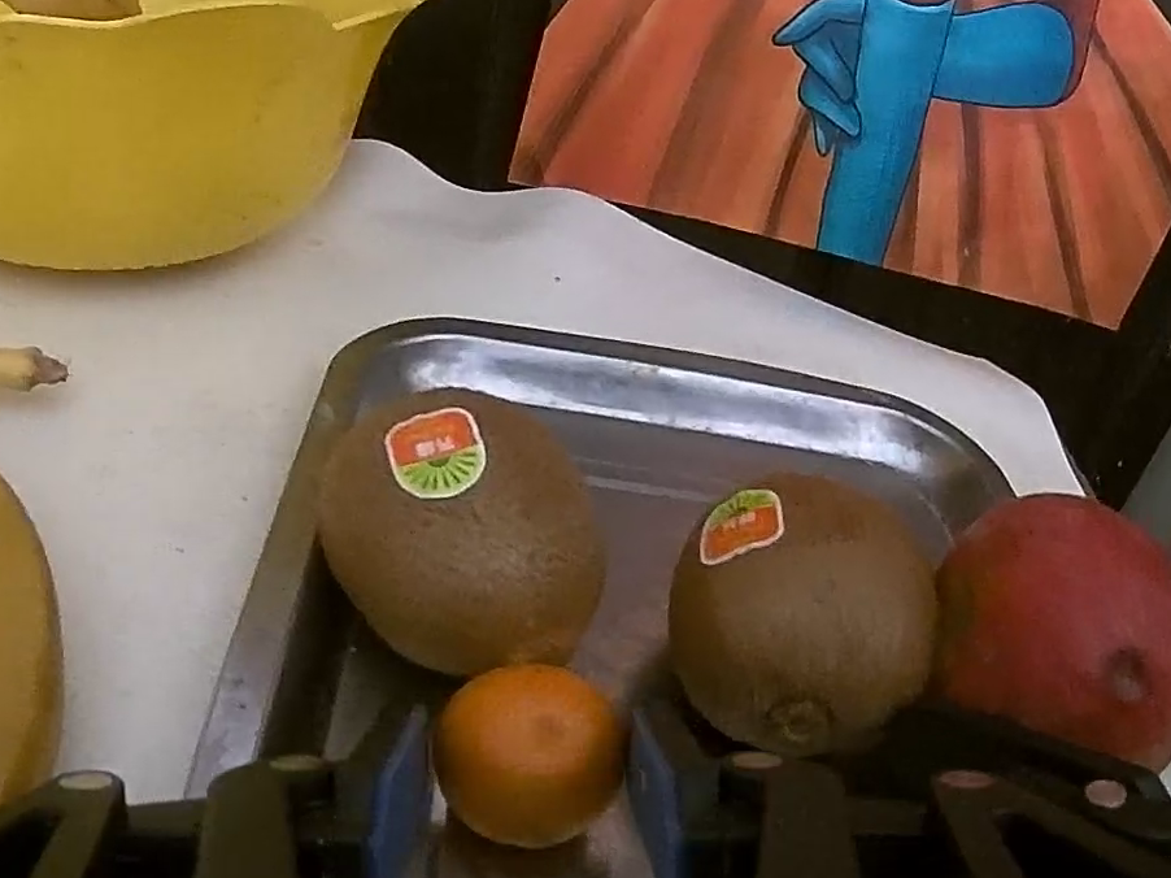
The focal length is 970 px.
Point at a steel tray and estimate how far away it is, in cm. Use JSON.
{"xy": [654, 381], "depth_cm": 28.7}
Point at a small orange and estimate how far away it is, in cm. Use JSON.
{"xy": [527, 757], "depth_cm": 15.5}
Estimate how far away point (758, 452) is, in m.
0.28
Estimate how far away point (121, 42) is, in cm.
20.6
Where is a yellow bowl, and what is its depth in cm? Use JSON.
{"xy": [109, 134], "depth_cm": 23.2}
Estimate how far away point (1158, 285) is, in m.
0.76
